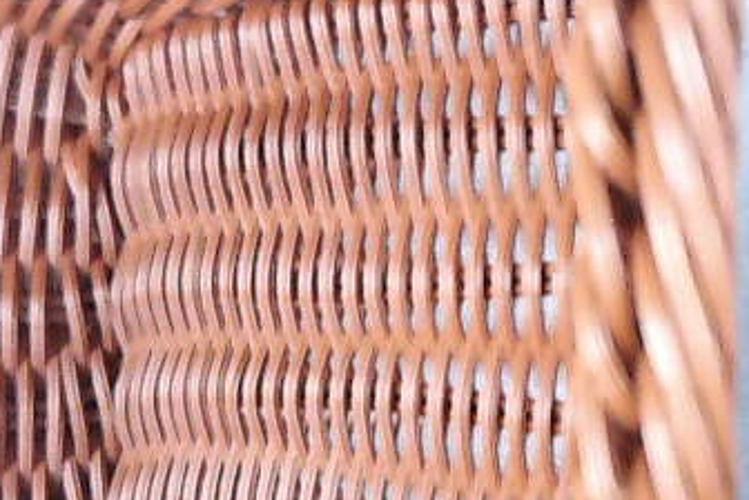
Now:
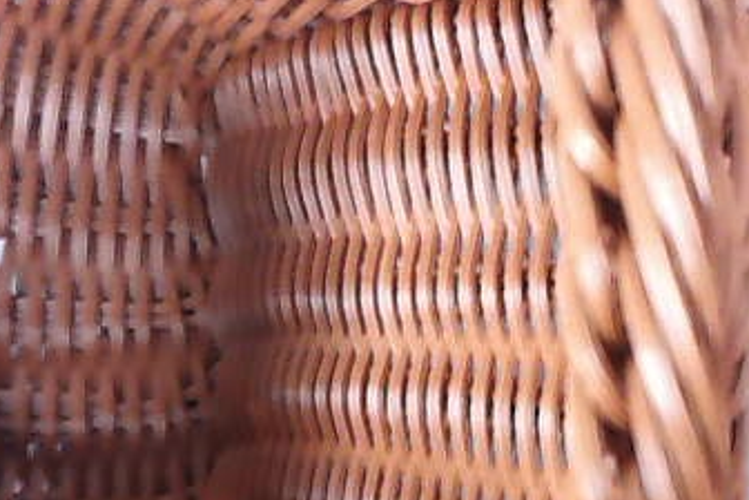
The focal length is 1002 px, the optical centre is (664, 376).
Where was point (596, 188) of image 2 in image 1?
moved
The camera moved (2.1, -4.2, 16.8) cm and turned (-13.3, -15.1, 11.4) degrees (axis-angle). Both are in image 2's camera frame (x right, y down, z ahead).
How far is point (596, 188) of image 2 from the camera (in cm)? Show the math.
Same point in image 1: it moved, so can't triangulate
Depth: about 9.7 cm
